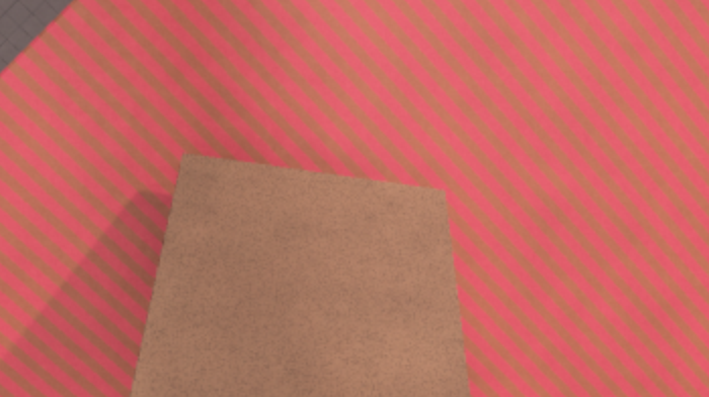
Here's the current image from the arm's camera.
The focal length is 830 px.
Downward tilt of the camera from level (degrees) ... 80 degrees
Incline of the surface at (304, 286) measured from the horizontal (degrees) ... 56 degrees
